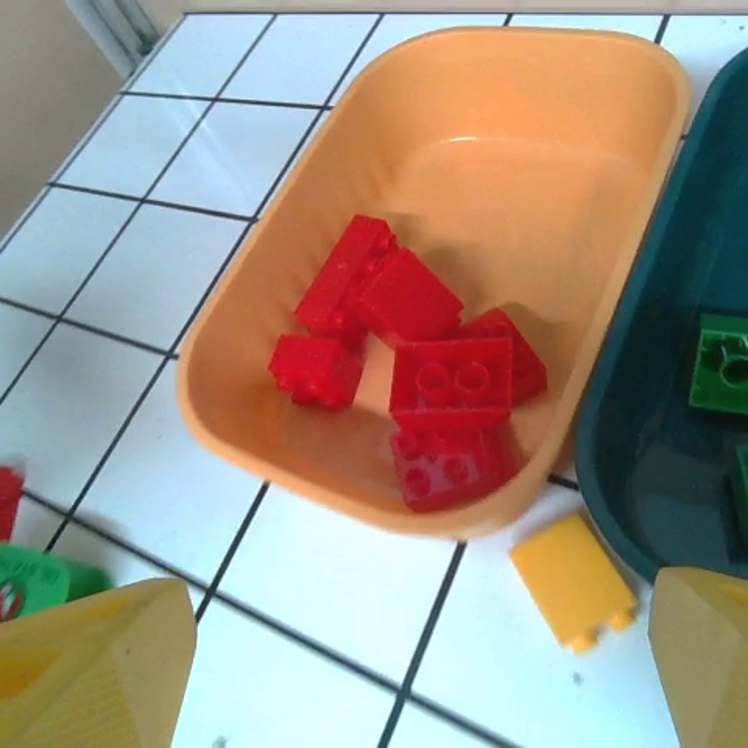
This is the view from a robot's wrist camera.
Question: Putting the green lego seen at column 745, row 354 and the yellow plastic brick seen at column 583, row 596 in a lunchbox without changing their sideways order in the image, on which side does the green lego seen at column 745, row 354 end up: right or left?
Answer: Right

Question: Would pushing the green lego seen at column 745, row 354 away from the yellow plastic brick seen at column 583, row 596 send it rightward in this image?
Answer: Yes

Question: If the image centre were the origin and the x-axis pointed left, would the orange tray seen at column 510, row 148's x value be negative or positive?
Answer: Negative

